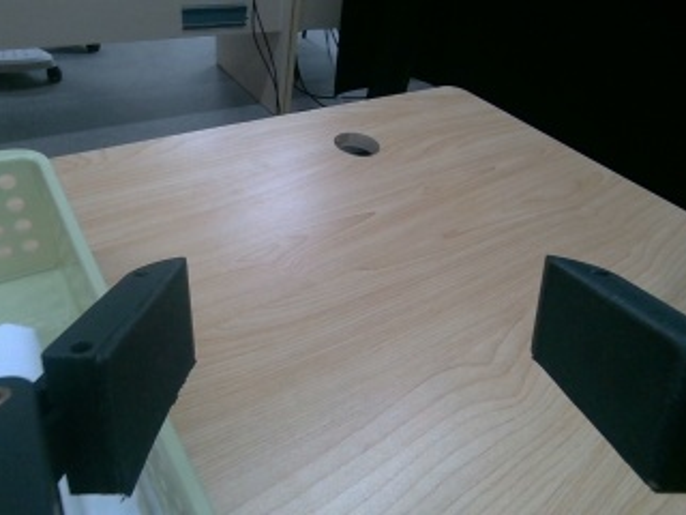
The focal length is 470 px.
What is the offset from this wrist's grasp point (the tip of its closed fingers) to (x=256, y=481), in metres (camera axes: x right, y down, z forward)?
(-0.046, 0.103, 0.113)

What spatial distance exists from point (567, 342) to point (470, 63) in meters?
1.448

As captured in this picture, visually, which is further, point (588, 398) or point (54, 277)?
point (54, 277)

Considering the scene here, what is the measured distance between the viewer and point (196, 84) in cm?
188.3

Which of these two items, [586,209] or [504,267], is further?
[586,209]

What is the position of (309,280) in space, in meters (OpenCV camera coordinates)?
(-0.025, 0.016, 0.336)

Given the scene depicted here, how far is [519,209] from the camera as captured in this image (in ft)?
1.494

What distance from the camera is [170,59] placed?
2029mm

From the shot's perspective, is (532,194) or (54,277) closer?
(54,277)

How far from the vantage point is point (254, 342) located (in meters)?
0.288

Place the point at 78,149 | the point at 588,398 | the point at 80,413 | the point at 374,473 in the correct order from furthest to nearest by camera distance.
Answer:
the point at 78,149 > the point at 374,473 > the point at 588,398 > the point at 80,413

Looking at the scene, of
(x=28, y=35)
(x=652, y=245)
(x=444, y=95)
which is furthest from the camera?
(x=28, y=35)

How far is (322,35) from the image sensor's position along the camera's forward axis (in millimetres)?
2163

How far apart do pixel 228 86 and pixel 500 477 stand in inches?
76.18

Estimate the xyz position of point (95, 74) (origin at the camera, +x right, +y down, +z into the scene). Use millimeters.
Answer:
(-999, -739, 1809)

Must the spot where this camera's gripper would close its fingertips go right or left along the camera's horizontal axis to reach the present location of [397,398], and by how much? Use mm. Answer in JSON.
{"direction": "right", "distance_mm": 29}

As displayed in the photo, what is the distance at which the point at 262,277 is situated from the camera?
32.9 cm

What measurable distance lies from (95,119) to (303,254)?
1.541 meters

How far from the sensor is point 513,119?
0.620m

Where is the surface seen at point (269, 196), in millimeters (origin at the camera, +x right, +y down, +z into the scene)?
(-65, -53, 403)

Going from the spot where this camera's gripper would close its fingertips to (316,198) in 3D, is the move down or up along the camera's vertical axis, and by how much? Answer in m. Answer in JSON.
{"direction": "up", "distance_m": 0.060}

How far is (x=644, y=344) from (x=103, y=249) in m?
0.330

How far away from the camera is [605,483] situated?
26.1 cm

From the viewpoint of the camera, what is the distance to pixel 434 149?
0.519 m

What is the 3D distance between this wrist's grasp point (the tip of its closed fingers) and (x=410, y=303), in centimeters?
22.8

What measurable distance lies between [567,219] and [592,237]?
28mm

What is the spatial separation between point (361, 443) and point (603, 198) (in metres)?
0.395
